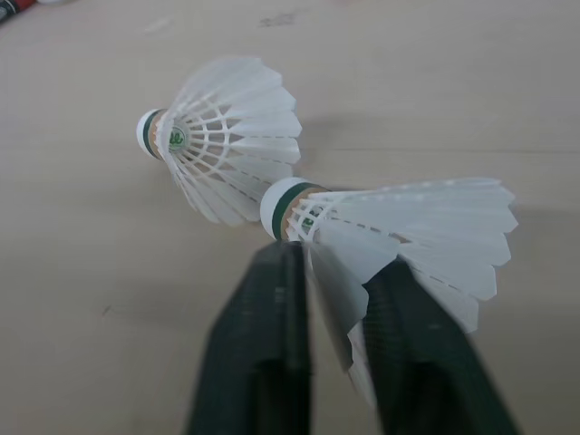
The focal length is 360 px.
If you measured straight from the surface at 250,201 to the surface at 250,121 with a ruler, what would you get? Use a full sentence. The actual distance between the surface at 250,201 and the surface at 250,121 is close to 38 millimetres.
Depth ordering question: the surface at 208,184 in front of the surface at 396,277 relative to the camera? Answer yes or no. no
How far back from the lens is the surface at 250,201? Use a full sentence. The camera is separated from the surface at 250,201 by 167 millimetres.
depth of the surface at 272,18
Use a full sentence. The surface at 272,18 lies at roughly 325 millimetres from the camera.
